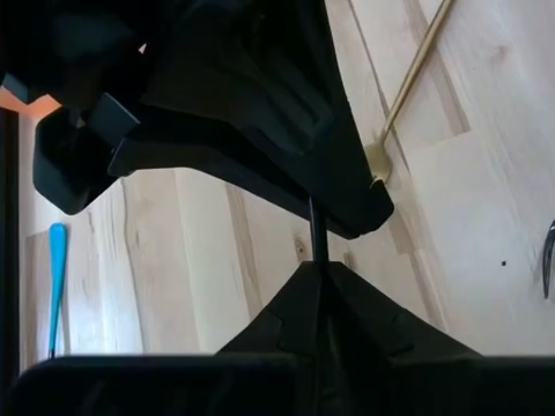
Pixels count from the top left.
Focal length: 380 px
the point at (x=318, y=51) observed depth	10.1 centimeters
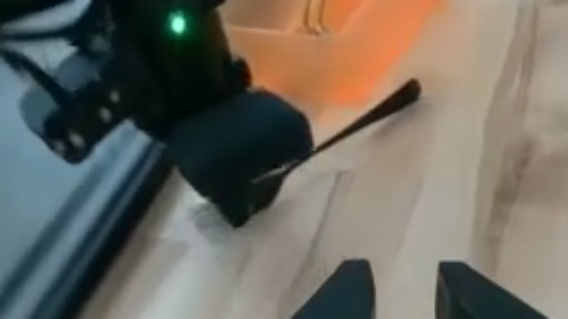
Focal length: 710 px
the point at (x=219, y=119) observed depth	35.2 centimeters
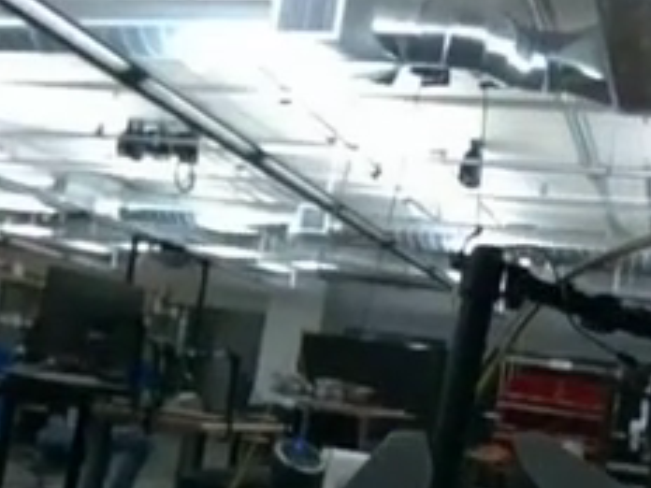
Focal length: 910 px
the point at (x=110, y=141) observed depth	617.3 centimeters
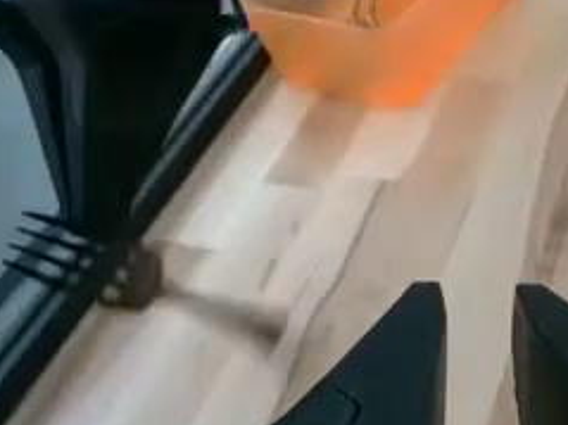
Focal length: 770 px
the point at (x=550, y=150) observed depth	41.5 centimeters
